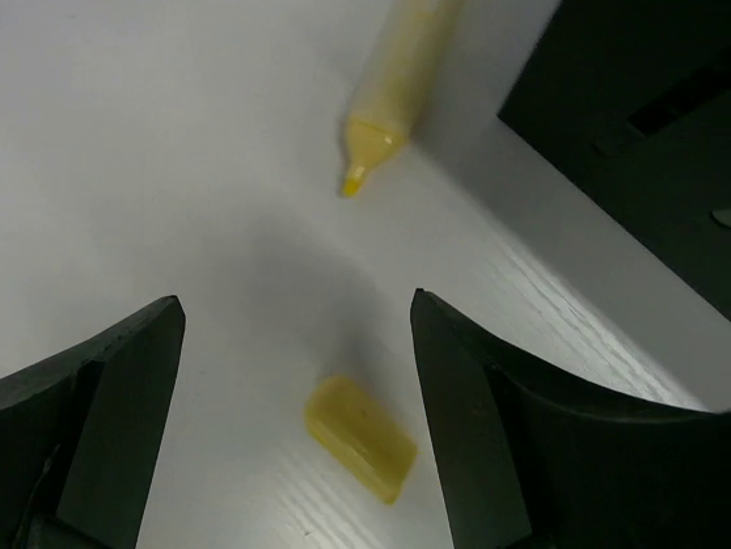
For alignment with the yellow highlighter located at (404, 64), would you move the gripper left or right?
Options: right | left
right
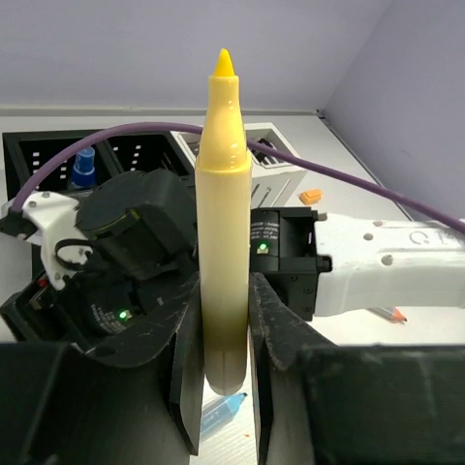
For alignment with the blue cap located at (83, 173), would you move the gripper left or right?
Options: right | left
left
